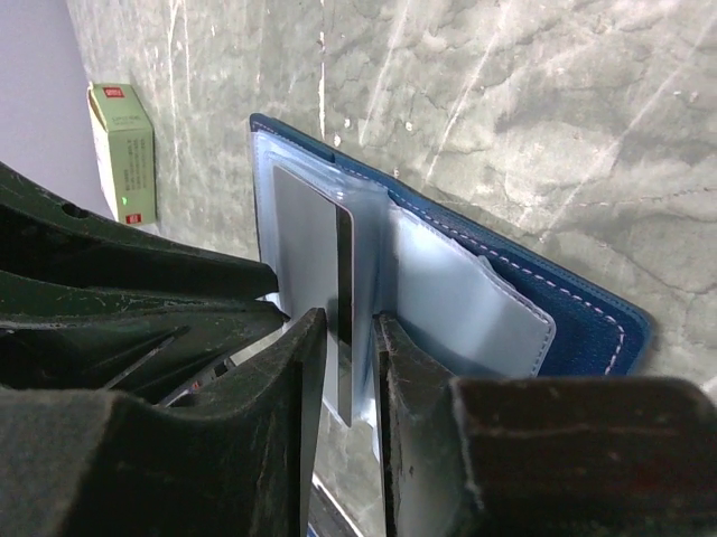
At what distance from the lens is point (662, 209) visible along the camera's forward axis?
77 millimetres

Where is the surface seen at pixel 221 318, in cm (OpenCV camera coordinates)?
(-5.4, 2.0, 16.4)

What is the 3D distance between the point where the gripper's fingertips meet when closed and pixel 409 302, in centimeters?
2.2

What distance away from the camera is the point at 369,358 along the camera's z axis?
16.1cm

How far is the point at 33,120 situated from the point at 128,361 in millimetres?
513

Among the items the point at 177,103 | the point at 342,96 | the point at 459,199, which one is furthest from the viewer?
the point at 177,103

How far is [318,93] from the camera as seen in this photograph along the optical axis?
150 millimetres

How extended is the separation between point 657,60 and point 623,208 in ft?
0.083

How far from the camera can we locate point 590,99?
0.082 m

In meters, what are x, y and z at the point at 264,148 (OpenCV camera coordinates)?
(-0.040, -0.047, 0.175)

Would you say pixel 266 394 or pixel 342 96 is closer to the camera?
pixel 266 394

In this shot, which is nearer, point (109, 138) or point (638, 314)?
point (638, 314)

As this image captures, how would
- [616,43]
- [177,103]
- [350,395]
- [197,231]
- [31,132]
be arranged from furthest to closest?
[31,132], [197,231], [177,103], [350,395], [616,43]

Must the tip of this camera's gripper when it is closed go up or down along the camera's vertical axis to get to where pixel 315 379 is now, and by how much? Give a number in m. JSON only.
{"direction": "down", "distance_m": 0.020}

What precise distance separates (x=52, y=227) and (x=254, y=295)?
78 mm

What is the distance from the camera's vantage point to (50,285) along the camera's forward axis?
0.137 metres

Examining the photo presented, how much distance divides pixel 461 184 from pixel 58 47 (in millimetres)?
588

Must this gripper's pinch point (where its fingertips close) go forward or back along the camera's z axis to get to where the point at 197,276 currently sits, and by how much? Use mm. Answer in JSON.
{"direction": "forward", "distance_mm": 36}

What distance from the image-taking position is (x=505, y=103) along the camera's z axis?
0.315ft

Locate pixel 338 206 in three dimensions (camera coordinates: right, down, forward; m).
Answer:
(-0.009, -0.018, 0.134)

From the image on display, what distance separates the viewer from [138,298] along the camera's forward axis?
15.3cm

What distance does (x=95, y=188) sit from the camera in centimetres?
58.2

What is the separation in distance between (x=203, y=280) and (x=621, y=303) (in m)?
0.156

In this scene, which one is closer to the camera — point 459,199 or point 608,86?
point 608,86

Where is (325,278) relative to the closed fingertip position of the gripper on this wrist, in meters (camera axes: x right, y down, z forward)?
(-0.011, -0.012, 0.006)

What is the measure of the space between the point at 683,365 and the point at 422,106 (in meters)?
0.082

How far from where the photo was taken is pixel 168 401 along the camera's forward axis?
17.0cm
